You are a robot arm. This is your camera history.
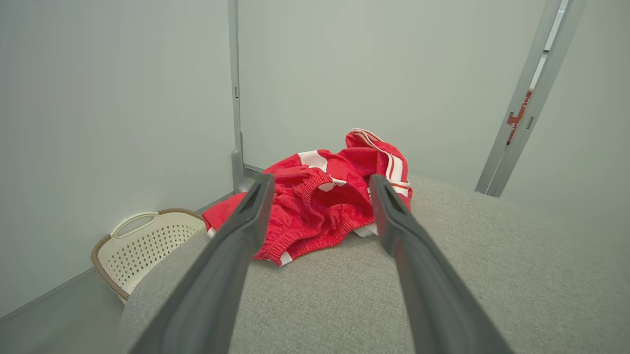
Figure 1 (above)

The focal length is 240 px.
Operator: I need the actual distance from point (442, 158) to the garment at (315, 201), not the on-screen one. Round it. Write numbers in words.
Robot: Sixty-five centimetres.
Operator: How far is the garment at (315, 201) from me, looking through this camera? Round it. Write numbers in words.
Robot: Thirty-one centimetres.
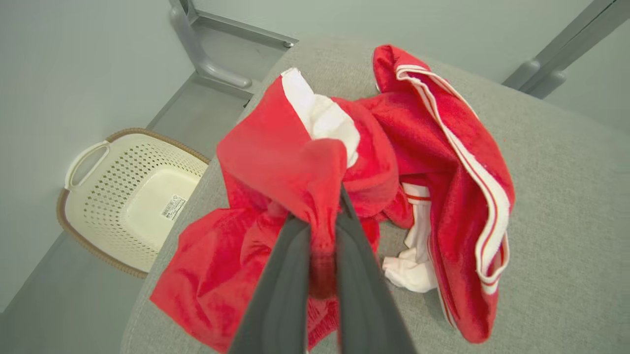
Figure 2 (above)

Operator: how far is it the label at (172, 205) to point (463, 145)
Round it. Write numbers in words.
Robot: Sixty-eight centimetres.
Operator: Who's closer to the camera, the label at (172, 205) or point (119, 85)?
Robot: Point (119, 85).
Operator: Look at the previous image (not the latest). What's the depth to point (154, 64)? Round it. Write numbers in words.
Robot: Fifty-seven centimetres.
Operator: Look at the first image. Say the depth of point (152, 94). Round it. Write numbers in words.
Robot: Fifty-nine centimetres.
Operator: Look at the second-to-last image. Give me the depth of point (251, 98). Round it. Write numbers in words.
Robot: One hundred four centimetres.
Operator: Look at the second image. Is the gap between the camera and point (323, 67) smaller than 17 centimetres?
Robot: No.
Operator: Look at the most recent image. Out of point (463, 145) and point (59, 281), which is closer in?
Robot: Point (463, 145).
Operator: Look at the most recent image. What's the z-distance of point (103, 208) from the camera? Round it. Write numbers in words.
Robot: Fifty-five centimetres.
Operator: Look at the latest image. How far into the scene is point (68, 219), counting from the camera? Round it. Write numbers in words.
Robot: Forty-six centimetres.
